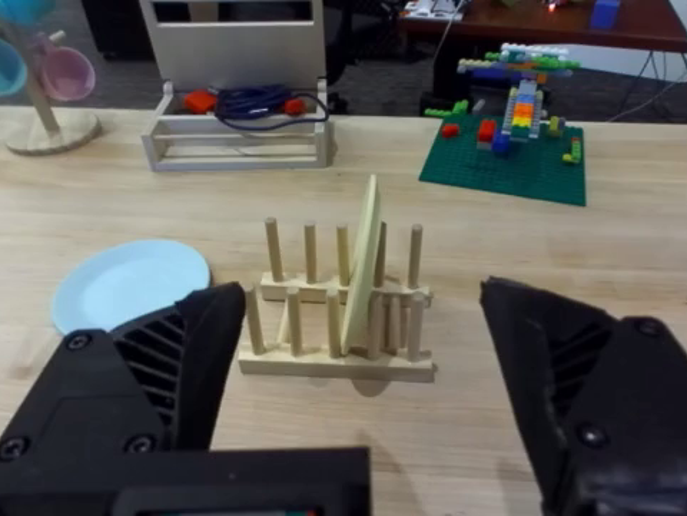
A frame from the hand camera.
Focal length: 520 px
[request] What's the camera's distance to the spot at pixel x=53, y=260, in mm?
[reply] 448 millimetres
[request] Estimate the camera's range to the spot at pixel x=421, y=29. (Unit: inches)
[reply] 49.8 inches
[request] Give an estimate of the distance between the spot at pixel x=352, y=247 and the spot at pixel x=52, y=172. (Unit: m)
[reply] 0.339 metres
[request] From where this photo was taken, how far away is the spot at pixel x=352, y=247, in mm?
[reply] 449 millimetres
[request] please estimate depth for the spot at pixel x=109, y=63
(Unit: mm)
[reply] 3168 millimetres
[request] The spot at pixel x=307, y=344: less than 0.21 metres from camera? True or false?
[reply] false
